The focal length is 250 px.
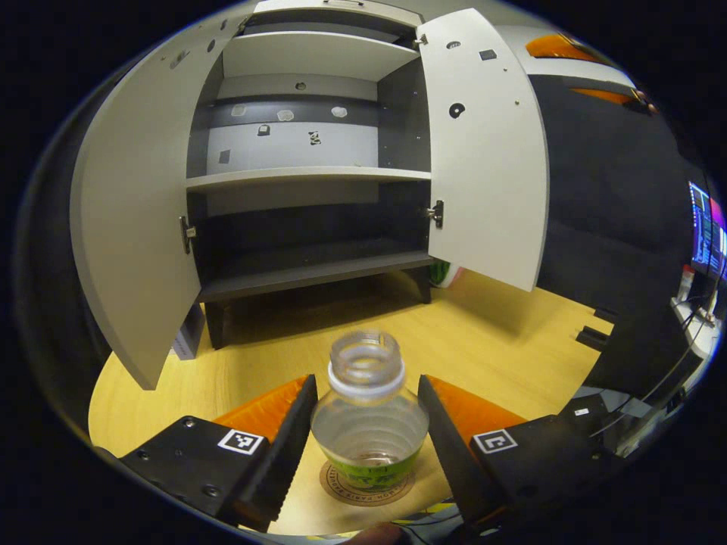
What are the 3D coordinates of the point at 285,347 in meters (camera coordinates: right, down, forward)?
(-0.137, 0.150, 0.392)

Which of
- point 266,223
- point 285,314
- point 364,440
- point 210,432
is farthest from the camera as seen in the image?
point 266,223

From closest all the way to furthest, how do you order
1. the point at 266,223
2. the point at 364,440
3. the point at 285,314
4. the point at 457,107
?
1. the point at 364,440
2. the point at 457,107
3. the point at 285,314
4. the point at 266,223

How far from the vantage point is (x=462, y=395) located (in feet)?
0.353

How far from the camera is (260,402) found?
10.1 cm

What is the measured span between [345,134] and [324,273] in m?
0.473

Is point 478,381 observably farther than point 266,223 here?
No

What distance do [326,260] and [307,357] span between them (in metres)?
0.224

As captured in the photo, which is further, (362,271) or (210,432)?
(362,271)

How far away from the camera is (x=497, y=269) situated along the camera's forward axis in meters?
0.336

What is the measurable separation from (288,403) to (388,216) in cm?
58.6

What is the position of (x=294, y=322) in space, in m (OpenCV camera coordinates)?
(-0.141, 0.116, 0.468)

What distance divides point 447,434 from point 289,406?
77mm

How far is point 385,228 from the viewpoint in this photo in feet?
2.139

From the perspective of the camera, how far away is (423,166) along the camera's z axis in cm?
47.0

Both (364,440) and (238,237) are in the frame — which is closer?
(364,440)

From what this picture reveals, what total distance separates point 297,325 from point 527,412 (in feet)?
1.436

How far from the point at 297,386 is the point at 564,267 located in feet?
3.853

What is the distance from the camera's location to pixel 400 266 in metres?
0.464

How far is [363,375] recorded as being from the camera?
0.097m

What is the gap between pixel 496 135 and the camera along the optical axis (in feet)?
0.898

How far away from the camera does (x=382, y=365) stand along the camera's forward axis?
0.332ft

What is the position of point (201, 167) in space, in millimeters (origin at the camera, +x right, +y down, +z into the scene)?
(-361, -265, 400)
